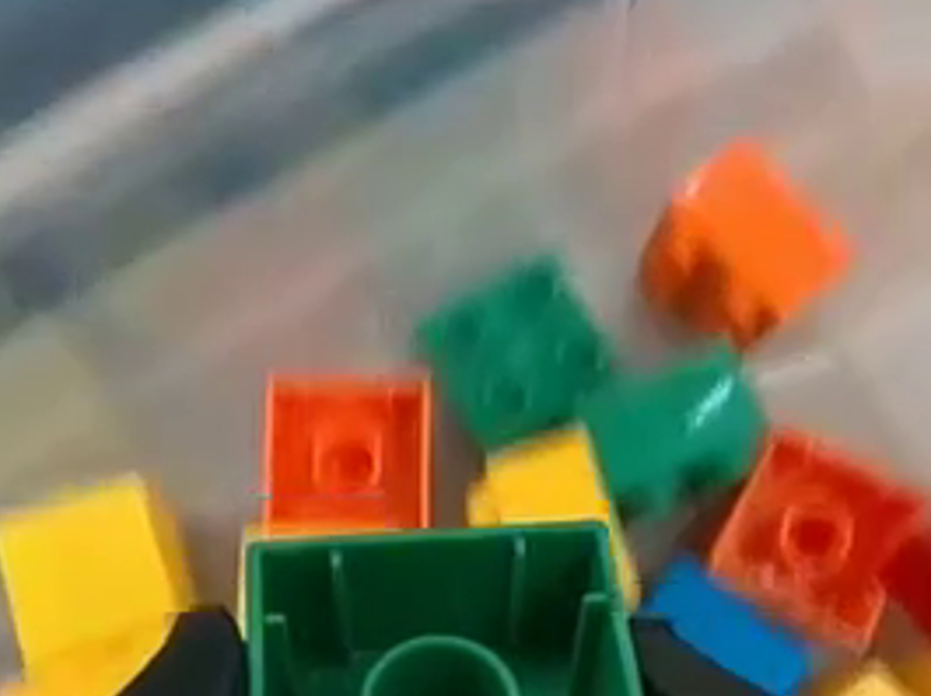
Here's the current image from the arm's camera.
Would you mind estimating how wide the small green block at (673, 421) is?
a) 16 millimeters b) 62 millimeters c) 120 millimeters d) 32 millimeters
d
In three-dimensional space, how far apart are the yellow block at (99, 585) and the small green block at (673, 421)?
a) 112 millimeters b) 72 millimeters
a
